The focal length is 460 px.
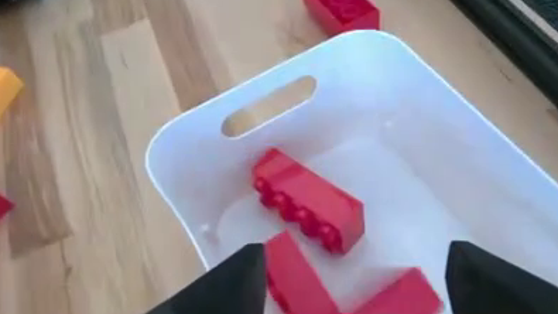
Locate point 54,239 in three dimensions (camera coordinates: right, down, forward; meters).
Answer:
(-0.142, 0.053, 0.296)

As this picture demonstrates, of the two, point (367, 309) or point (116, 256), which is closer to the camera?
point (367, 309)

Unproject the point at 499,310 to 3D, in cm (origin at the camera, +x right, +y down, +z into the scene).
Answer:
(3.9, 2.7, 7.6)

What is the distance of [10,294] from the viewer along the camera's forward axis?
0.28 meters

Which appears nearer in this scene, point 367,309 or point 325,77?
point 367,309

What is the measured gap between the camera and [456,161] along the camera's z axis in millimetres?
240

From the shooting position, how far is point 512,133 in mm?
284

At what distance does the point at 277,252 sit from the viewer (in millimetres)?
224

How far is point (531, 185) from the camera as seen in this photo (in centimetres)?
19.8

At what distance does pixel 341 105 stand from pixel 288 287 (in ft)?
0.36

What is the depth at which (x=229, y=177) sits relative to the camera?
0.26 m

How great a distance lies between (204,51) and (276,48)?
59 mm

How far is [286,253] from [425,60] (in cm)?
19.3

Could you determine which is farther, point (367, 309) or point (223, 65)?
point (223, 65)

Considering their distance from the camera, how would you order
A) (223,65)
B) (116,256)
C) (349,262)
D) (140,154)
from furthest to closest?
(223,65), (140,154), (116,256), (349,262)

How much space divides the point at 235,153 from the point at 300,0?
194 millimetres

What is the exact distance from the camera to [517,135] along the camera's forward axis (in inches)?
11.12

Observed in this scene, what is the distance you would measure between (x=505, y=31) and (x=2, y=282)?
37.5 cm

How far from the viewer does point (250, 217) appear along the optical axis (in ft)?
0.90

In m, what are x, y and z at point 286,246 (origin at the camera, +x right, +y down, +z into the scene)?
(0.004, 0.045, 0.225)

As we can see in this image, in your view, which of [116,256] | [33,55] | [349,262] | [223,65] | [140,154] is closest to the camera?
[349,262]

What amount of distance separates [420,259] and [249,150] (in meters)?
0.11

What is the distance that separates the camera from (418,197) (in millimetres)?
263
